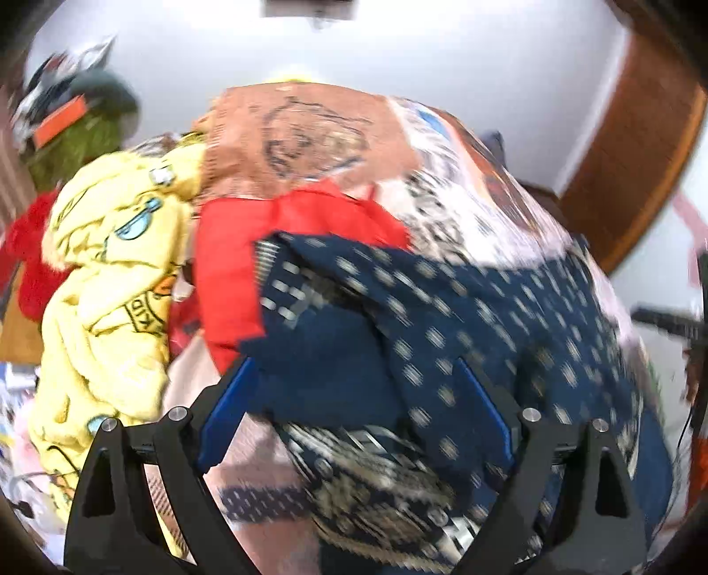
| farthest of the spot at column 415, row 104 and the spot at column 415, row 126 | The spot at column 415, row 104. |
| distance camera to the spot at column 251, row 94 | 43.4 cm. |
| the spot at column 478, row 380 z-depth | 8.4 cm. |
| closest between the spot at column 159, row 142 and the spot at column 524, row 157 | The spot at column 159, row 142. |
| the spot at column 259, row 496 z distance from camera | 16.7 cm. |
